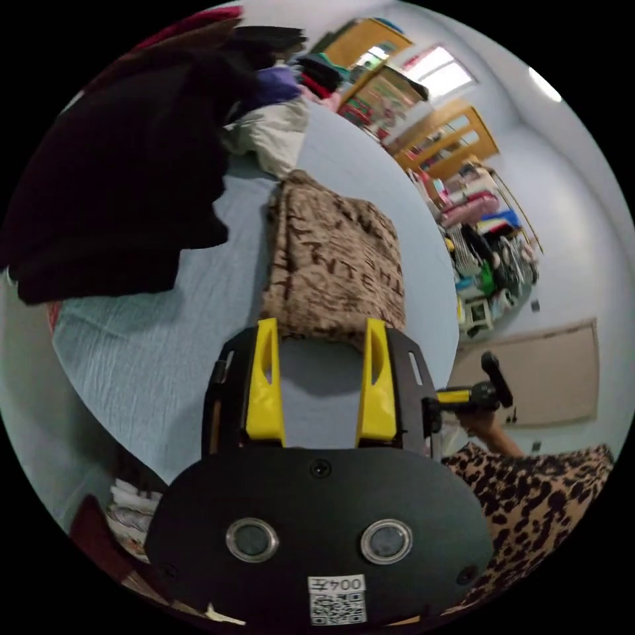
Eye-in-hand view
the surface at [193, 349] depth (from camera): 20.6 cm.
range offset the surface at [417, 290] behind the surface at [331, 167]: 10.3 cm.
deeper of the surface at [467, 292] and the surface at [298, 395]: The surface at [467, 292].
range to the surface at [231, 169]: 26.5 cm.
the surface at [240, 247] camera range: 25.9 cm.
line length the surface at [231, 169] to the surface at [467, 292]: 231.6 cm.
